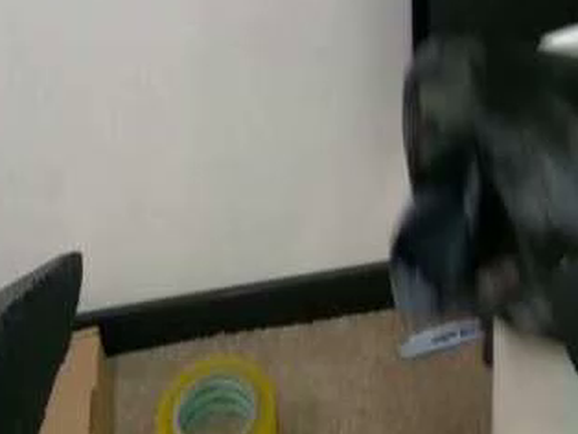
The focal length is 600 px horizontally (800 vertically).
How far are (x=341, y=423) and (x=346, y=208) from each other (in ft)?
0.595

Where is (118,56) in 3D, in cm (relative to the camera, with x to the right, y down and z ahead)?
(-16.6, -11.7, 58.2)

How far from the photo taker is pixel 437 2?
54.4 centimetres

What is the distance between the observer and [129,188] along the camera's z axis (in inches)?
25.30

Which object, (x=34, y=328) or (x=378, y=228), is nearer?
(x=34, y=328)

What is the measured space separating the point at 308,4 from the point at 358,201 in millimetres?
179

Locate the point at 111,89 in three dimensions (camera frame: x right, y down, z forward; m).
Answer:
(-0.177, -0.095, 0.596)

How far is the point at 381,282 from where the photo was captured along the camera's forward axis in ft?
2.346

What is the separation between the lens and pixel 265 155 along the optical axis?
644 millimetres

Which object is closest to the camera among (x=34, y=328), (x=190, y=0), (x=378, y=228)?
(x=34, y=328)

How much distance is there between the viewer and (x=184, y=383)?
622mm

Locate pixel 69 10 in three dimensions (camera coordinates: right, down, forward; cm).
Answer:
(-20.6, -14.5, 56.0)

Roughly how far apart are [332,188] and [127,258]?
24.1 cm

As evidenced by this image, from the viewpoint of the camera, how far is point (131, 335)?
0.709 metres

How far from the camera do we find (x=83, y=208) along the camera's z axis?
0.646 metres

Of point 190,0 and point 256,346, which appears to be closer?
point 190,0

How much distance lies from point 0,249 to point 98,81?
0.642ft

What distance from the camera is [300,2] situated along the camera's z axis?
1.915 feet

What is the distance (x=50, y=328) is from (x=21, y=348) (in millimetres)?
11

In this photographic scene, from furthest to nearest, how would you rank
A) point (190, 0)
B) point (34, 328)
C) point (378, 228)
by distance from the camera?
point (378, 228), point (190, 0), point (34, 328)

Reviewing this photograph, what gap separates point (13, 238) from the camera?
65.0 cm

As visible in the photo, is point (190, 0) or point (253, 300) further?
point (253, 300)

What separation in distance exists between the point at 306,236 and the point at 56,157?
0.926 ft
